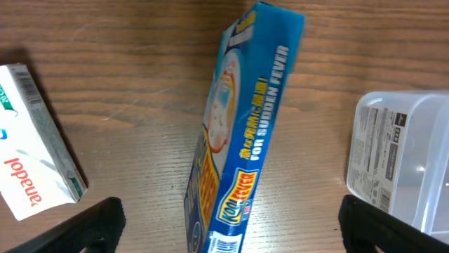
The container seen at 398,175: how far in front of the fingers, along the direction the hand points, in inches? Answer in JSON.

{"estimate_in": 3.0}

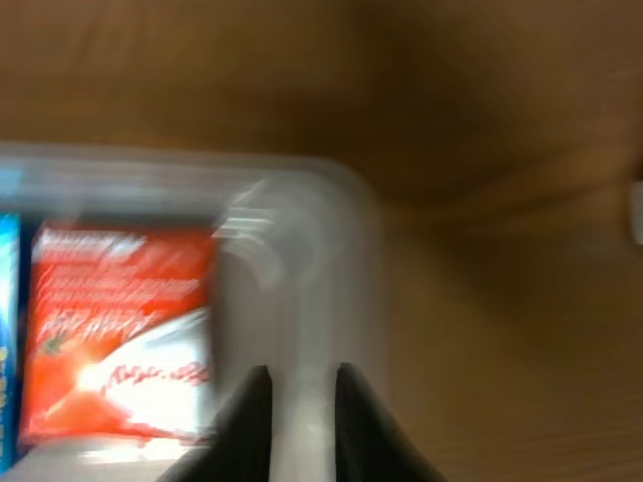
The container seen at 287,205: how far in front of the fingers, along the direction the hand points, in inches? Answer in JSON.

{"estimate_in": 5.2}

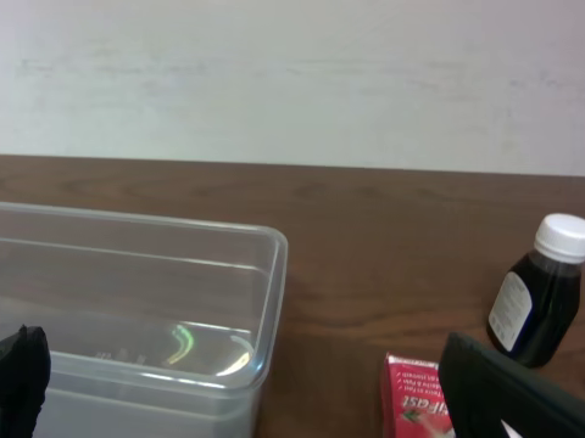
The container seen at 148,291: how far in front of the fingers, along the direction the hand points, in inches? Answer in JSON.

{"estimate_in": 7.9}

